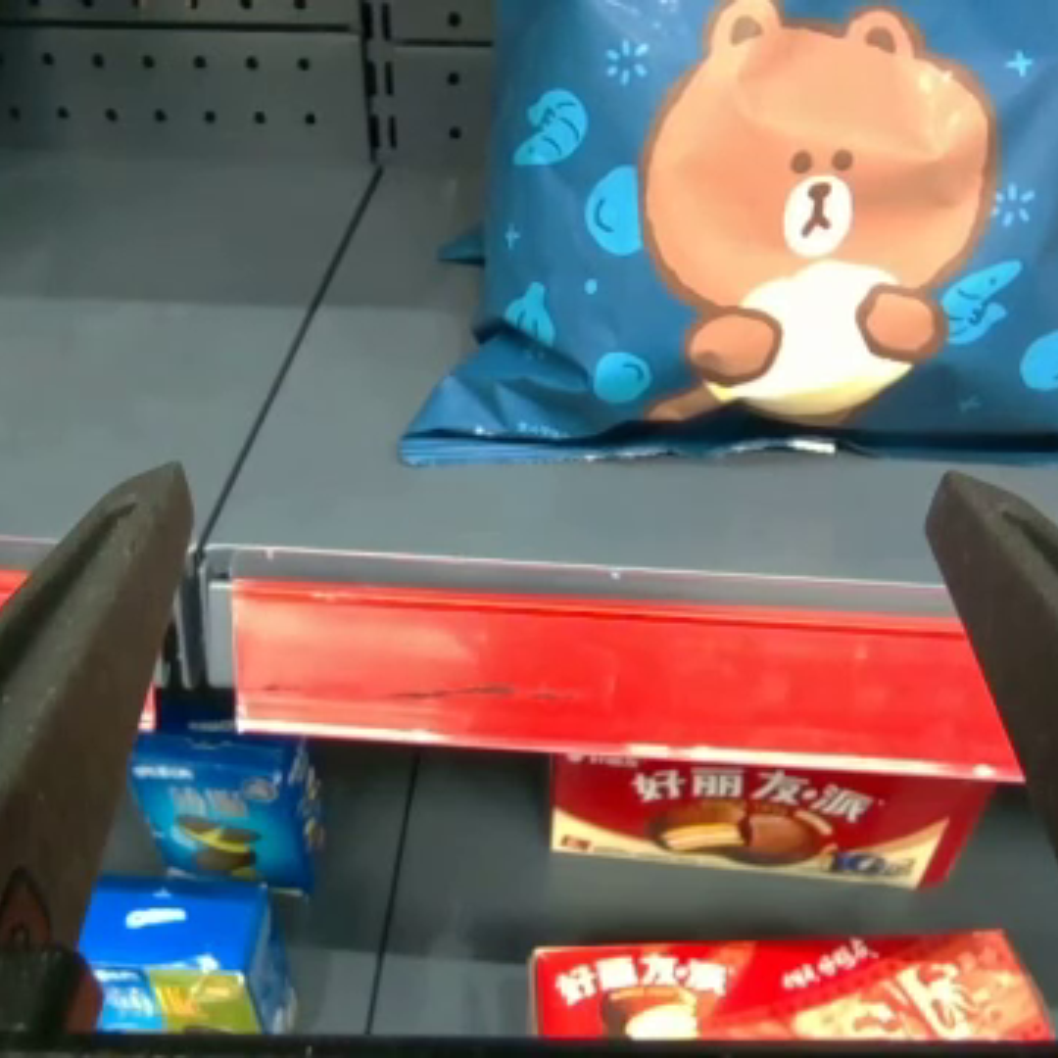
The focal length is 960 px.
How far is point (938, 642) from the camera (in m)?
0.237
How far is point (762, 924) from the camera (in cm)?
62.4
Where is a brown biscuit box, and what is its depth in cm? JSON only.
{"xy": [827, 824], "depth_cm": 61.8}
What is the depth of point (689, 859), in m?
0.654
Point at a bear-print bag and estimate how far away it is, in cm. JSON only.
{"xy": [792, 210], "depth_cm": 24.4}
